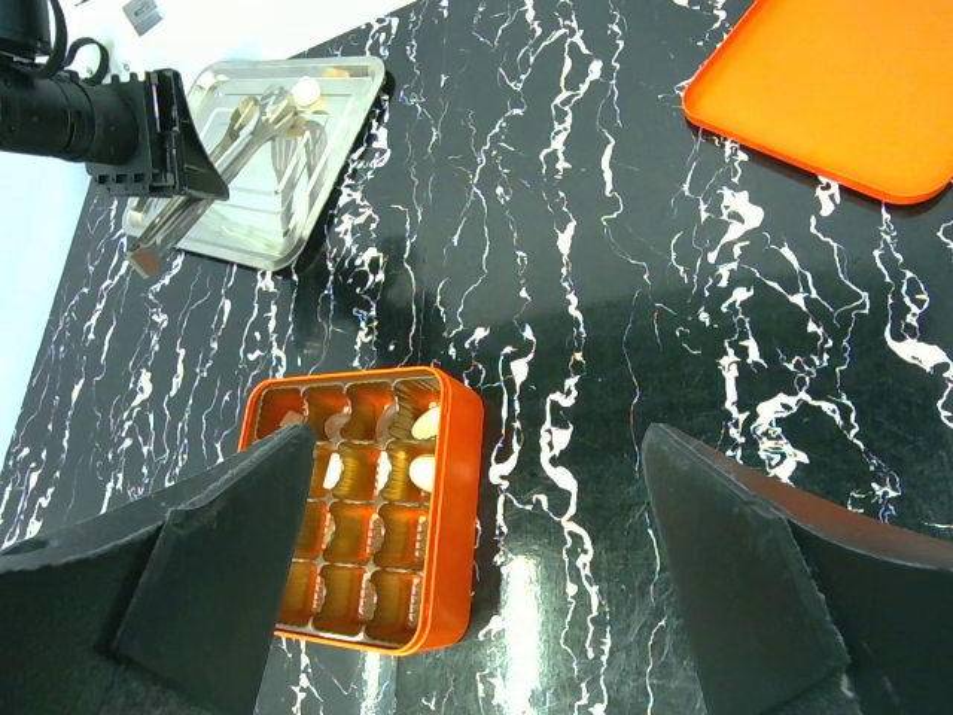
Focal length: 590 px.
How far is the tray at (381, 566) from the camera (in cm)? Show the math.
Real size ≈ 18.4 cm
Opposite edges: (361, 373), (361, 648)
Size in pixels = 648 - 373 = 275 px
Depth = focal length · real size / size in pixels = 590 · 18.4 / 275 = 39.5 cm
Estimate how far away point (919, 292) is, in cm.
33.6
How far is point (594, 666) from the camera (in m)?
0.35
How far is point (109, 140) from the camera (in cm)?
44.6
